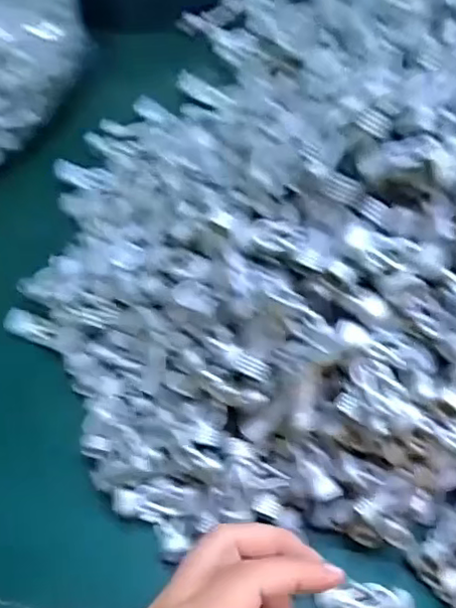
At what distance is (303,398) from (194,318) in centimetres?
7.1

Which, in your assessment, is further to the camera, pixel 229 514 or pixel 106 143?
pixel 106 143

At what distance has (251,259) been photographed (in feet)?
1.05

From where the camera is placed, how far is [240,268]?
1.041 feet

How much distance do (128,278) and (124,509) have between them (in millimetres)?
123

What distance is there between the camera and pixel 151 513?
0.31 metres

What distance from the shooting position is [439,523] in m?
0.31

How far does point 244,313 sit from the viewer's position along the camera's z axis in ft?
1.02

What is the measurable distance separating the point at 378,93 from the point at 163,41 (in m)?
0.26

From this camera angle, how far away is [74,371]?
35.6cm

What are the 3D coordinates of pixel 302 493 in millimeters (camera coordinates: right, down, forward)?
(38, 98, 306)

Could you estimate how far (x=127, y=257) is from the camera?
1.146 feet

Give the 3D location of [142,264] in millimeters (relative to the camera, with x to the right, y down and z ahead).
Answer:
(-46, -17, 356)

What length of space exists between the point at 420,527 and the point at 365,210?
0.16m

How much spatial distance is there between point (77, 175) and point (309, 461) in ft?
0.81

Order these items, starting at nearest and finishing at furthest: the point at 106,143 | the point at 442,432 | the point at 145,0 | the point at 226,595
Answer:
the point at 226,595 → the point at 442,432 → the point at 106,143 → the point at 145,0

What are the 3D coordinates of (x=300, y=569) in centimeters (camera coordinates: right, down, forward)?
(3.0, 10.7, 23.5)

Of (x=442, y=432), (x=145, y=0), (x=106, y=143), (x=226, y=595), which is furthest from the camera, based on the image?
(x=145, y=0)

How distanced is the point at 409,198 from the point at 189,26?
0.28m

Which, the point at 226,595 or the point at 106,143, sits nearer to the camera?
the point at 226,595

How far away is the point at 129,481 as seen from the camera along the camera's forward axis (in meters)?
0.31

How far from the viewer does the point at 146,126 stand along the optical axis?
45.4cm
